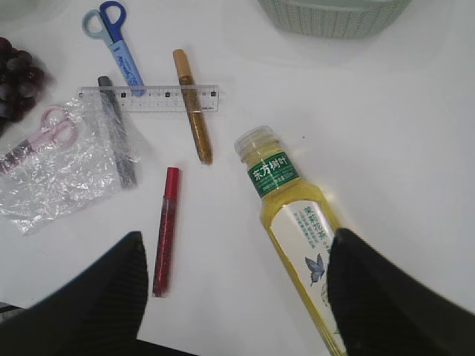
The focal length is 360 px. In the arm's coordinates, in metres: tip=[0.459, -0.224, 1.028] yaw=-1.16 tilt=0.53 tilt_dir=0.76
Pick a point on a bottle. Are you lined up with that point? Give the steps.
Bottle: pixel (299, 222)
Going straight down, the gripper lands at: (274, 209)
Gap right in the image ~ 0.020 m
Gap up in the image ~ -0.009 m
Image right, in the arm's axes = (cos(yaw), sin(yaw)) = (cos(-1.16), sin(-1.16)) = (0.399, -0.917)
Image up, in the arm's axes = (-sin(yaw), cos(yaw)) = (0.917, 0.399)
Move = gap right * image right + gap up * image up = 0.020 * (0.399, -0.917) + (-0.009) * (0.917, 0.399) = (0.000, -0.022) m
Target = tip + move = (0.459, -0.224) + (0.000, -0.022) = (0.459, -0.246) m
Distance to move = sqrt(0.000**2 + (-0.022)**2) = 0.022 m
Lined up (within 0.02 m)? 0.022 >= 0.02, so no
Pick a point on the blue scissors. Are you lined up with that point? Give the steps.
Blue scissors: pixel (111, 35)
Going straight down, the gripper lands at: (274, 209)
Gap right in the image ~ -0.191 m
Gap up in the image ~ 0.195 m
Image right, in the arm's axes = (cos(yaw), sin(yaw)) = (cos(-1.16), sin(-1.16)) = (0.399, -0.917)
Image up, in the arm's axes = (-sin(yaw), cos(yaw)) = (0.917, 0.399)
Move = gap right * image right + gap up * image up = -0.191 * (0.399, -0.917) + 0.195 * (0.917, 0.399) = (0.103, 0.253) m
Target = tip + move = (0.459, -0.224) + (0.103, 0.253) = (0.562, 0.029) m
Distance to move = sqrt(0.103**2 + 0.253**2) = 0.273 m
Lined up (within 0.02 m)? 0.273 >= 0.02, so no
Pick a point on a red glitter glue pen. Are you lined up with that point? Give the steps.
Red glitter glue pen: pixel (168, 208)
Going straight down, the gripper lands at: (274, 209)
Gap right in the image ~ -0.111 m
Gap up in the image ~ -0.001 m
Image right, in the arm's axes = (cos(yaw), sin(yaw)) = (cos(-1.16), sin(-1.16)) = (0.399, -0.917)
Image up, in the arm's axes = (-sin(yaw), cos(yaw)) = (0.917, 0.399)
Move = gap right * image right + gap up * image up = -0.111 * (0.399, -0.917) + (-0.001) * (0.917, 0.399) = (-0.045, 0.101) m
Target = tip + move = (0.459, -0.224) + (-0.045, 0.101) = (0.414, -0.123) m
Distance to move = sqrt((-0.045)**2 + 0.101**2) = 0.111 m
Lined up (within 0.02 m)? 0.111 >= 0.02, so no
